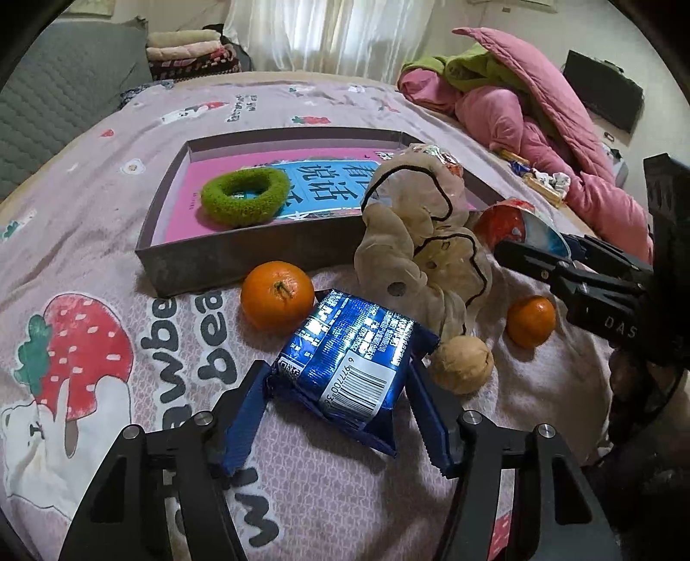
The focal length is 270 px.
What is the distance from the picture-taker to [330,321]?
116 millimetres

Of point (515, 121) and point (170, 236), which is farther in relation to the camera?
point (515, 121)

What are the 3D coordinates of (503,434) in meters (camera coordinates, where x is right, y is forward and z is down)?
(0.053, 0.066, 0.045)

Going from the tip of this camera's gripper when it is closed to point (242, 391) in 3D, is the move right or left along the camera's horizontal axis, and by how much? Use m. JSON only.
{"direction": "left", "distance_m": 0.036}

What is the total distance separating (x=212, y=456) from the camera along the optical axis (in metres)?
0.060

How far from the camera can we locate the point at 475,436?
64mm

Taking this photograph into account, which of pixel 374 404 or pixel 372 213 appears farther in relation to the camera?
pixel 372 213

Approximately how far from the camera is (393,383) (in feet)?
0.322

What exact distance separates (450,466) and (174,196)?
265 millimetres

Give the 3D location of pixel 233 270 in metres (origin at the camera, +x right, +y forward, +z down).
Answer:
(-0.062, 0.145, -0.015)

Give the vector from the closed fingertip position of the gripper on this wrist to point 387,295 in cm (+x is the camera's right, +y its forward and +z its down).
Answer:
(2.3, 0.0, -3.5)

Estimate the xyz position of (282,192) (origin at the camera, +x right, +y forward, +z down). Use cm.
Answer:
(-4.4, 18.7, -7.8)

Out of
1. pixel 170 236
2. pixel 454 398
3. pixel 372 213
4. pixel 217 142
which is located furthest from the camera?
pixel 217 142

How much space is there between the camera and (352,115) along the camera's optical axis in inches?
18.77

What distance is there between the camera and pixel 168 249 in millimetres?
120

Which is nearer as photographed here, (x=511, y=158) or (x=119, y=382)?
(x=119, y=382)

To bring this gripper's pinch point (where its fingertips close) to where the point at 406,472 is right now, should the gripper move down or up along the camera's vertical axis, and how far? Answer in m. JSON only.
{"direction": "down", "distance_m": 0.045}

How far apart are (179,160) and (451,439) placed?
31.2 cm

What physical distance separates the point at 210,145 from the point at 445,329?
0.322m

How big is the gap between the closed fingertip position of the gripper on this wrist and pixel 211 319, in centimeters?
7.4

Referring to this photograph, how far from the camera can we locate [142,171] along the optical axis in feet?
0.754

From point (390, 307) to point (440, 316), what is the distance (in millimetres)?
33

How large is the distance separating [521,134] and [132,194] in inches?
31.20

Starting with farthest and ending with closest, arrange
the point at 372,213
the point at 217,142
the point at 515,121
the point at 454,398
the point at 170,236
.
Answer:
1. the point at 515,121
2. the point at 217,142
3. the point at 170,236
4. the point at 372,213
5. the point at 454,398

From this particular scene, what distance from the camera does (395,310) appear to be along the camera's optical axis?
5.24 inches

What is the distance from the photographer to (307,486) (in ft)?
0.295

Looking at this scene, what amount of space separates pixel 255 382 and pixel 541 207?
0.460m
